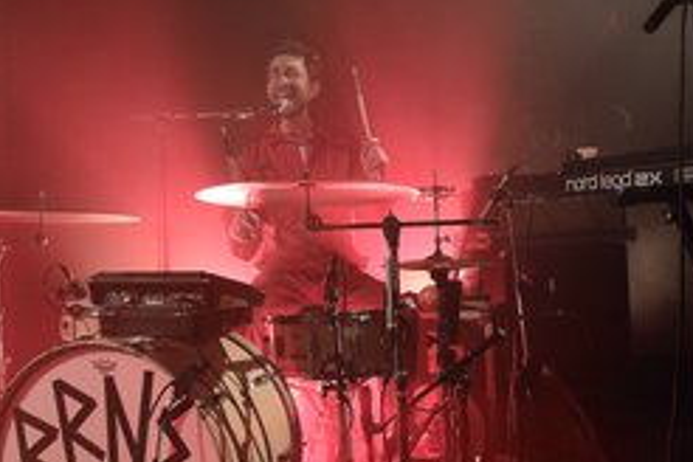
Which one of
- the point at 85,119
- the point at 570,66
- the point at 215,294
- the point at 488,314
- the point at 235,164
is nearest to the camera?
the point at 215,294

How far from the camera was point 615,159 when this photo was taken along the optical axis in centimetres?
244

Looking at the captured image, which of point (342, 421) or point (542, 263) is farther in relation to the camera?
point (542, 263)

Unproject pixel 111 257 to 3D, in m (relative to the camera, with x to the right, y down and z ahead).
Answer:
(-1.91, 0.21, 6.60)

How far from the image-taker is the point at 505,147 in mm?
7734

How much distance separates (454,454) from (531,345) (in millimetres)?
899

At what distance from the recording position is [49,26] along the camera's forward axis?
639 cm

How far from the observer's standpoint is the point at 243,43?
23.0ft

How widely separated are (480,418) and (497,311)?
814 millimetres

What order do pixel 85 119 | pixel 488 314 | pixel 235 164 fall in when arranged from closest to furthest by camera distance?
1. pixel 488 314
2. pixel 235 164
3. pixel 85 119

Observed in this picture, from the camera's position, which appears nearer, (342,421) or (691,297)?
(342,421)

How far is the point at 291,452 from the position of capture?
3751 millimetres

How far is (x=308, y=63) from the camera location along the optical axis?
607 centimetres

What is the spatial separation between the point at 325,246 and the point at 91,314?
2.00 metres

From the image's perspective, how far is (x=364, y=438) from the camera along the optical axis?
16.2ft

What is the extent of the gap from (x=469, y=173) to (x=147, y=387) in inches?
195

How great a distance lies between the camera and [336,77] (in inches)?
292

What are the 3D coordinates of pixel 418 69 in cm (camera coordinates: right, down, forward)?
(65, -149, 762)

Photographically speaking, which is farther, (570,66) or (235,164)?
(570,66)

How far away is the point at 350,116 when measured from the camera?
24.6 ft

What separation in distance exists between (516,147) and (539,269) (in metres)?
2.43

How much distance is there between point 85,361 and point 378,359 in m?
1.34

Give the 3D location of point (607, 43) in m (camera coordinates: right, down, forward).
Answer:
(2.34, -1.70, 7.62)
